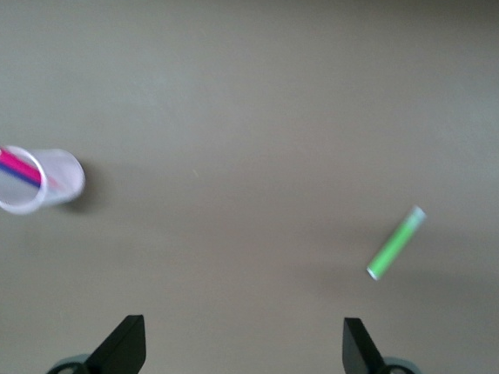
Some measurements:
Query: The green pen @ <404, 231> — how far ahead of the fingertips along the approach axis (mm)? Number only.
Result: 376
Query: The green pen @ <404, 231>, left of the hand or right of it?
Result: right
